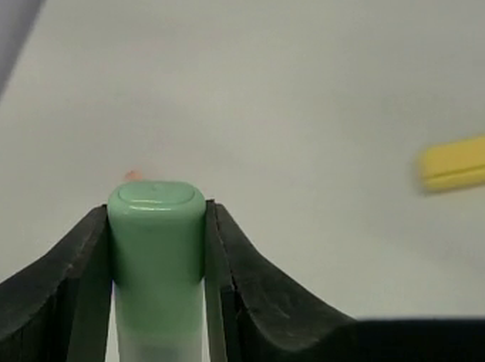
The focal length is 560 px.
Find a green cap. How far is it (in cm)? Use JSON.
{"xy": [155, 219], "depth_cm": 13.8}
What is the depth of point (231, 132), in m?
0.397
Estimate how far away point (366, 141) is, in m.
0.330
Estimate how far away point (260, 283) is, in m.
0.092
